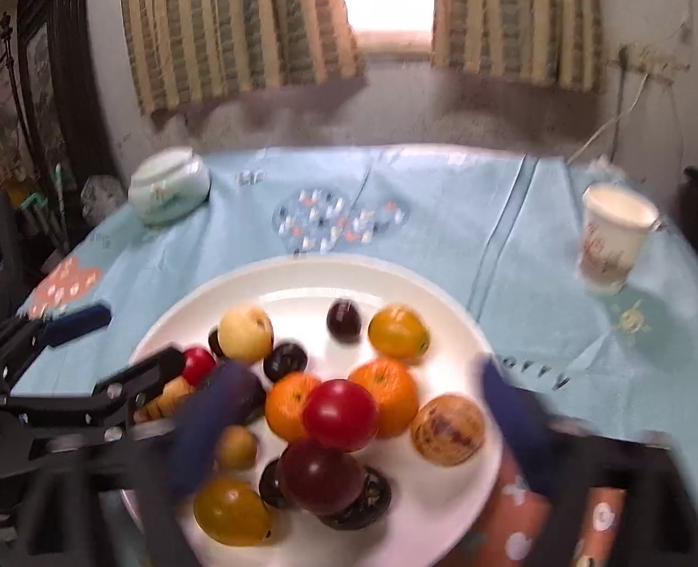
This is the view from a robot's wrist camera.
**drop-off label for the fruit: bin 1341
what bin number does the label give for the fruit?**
the label says bin 1341.

**Could you estimate how much farther pixel (334,253) is from the camera than pixel (548,377)?**
Approximately 14.5 cm.

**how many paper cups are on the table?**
there is one paper cup.

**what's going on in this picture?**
a white plate of assorted small fruits sits on a table with a light blue patterned cloth, with dark gripper parts in the foreground and a cup and a lidded jar farther back.

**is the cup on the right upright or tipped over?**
it's upright

